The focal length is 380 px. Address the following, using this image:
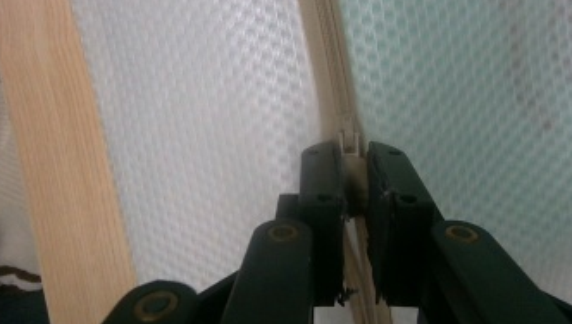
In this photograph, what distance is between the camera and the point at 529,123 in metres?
0.127

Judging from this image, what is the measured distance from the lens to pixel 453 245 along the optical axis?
0.065m

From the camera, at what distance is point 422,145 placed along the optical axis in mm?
133

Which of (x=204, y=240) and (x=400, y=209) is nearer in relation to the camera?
(x=400, y=209)

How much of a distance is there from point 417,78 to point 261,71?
0.057 meters

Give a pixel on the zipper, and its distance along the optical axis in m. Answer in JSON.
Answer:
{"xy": [323, 37], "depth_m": 0.113}

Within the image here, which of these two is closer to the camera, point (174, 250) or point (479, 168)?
point (479, 168)

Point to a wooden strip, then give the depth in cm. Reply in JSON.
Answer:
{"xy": [52, 124], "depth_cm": 16.1}

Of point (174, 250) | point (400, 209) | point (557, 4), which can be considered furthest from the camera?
point (174, 250)

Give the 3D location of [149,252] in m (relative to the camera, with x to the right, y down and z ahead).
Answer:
(-0.056, 0.037, 0.157)

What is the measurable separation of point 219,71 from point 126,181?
0.194 ft

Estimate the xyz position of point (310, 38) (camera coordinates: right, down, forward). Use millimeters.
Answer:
(8, -39, 117)

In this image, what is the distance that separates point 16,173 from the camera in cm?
21.6

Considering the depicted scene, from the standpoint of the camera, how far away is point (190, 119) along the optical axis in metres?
0.145

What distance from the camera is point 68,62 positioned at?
15.8 cm

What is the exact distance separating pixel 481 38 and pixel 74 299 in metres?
0.193

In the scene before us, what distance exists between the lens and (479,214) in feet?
0.440

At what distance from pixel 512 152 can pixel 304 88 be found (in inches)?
3.09

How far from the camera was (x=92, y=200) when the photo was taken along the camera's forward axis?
0.162 meters
